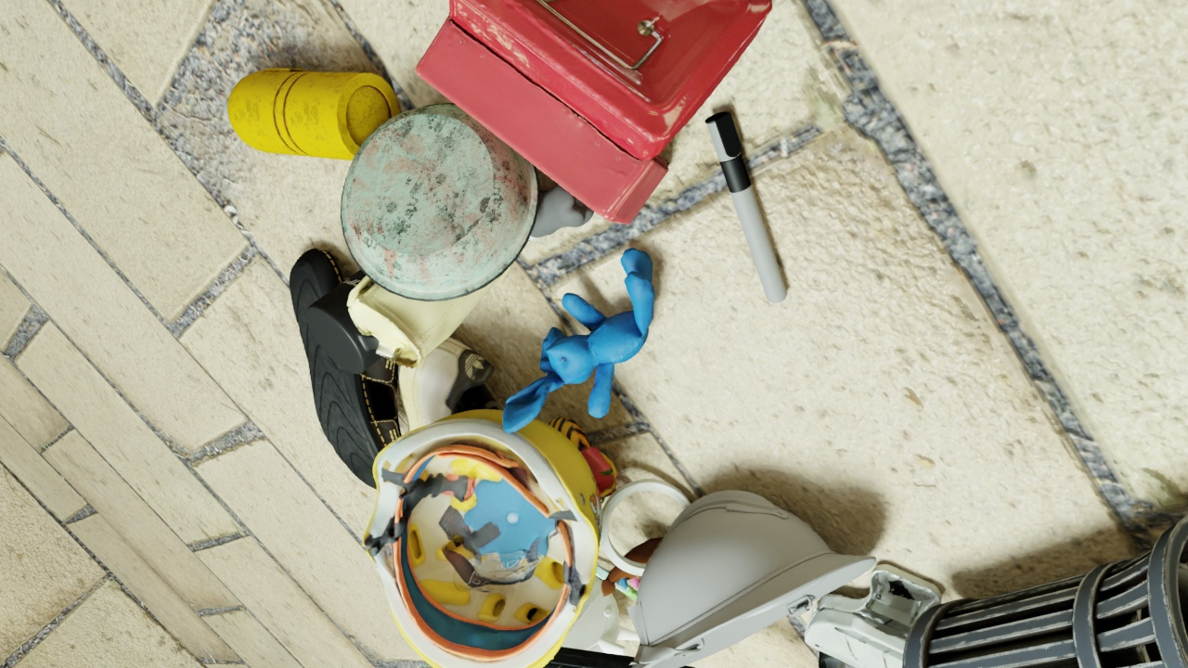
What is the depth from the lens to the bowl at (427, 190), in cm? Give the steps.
Opposite edges: (340, 200), (538, 199)
Physical span parallel to the image plane ≈ 14.7 cm
Span in pixels = √((538 - 340)² + (200 - 199)²) = 198 px
Focal length ≈ 850 px
Depth = focal length × physical span / span in pixels = 850 × 14.7 / 198 = 63.1 cm
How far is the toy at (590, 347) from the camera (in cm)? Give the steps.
Opposite edges: (628, 248), (534, 419)
Physical span parallel to the image plane ≈ 15.8 cm
Span in pixels = √((628 - 534)² + (419 - 248)²) = 195 px
Depth = focal length × physical span / span in pixels = 850 × 15.8 / 195 = 68.9 cm
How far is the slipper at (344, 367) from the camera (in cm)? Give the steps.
Opposite edges: (319, 248), (372, 487)
Physical span parallel to the image plane ≈ 25.8 cm
Span in pixels = √((372 - 319)² + (487 - 248)²) = 245 px
Depth = focal length × physical span / span in pixels = 850 × 25.8 / 245 = 89.5 cm
